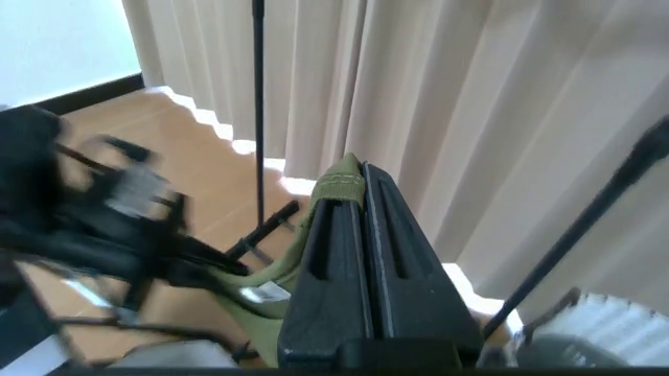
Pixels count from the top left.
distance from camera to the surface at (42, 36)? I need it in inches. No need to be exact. The depth is 57 in.
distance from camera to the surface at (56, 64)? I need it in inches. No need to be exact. The depth is 61 in.
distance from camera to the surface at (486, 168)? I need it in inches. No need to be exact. The depth is 31 in.
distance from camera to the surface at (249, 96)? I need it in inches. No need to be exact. The depth is 45 in.
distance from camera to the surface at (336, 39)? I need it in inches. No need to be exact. The depth is 32 in.
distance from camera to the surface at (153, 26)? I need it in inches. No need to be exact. The depth is 49 in.
